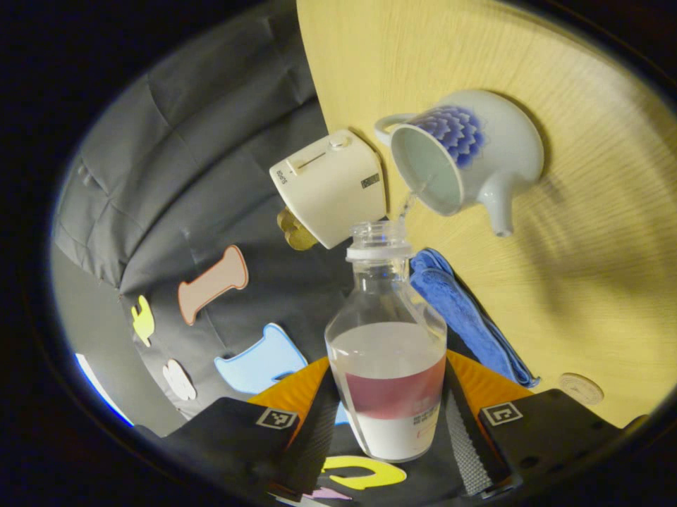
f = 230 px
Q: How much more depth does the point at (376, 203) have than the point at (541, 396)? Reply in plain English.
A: The point at (376, 203) sits deeper in the scene than the point at (541, 396), by 379 mm.
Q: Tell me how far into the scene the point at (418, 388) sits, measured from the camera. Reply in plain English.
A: The camera's distance to the point at (418, 388) comes out to 83 mm.
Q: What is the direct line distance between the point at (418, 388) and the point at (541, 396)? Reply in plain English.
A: The real-world distance between the point at (418, 388) and the point at (541, 396) is approximately 59 mm.
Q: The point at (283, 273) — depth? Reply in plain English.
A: The camera's distance to the point at (283, 273) comes out to 545 mm.
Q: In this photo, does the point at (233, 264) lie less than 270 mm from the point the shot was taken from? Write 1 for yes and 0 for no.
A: 0
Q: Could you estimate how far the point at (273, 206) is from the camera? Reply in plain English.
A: The point at (273, 206) has a depth from the camera of 608 mm.
